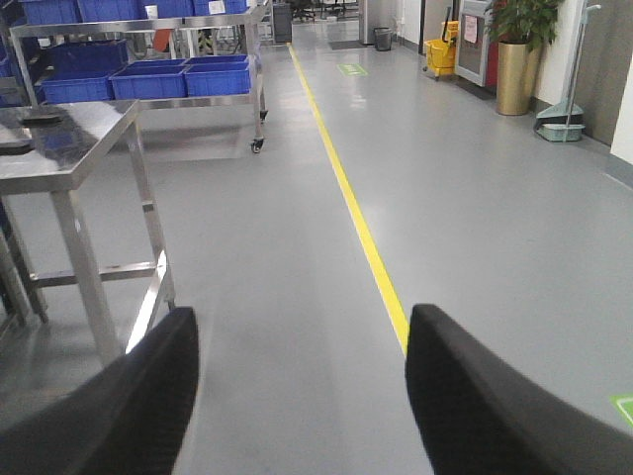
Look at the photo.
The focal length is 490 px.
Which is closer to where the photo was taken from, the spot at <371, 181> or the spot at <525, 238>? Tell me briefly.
The spot at <525, 238> is closer.
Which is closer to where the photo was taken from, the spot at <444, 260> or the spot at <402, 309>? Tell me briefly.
The spot at <402, 309> is closer.
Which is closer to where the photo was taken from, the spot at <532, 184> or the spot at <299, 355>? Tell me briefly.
The spot at <299, 355> is closer.
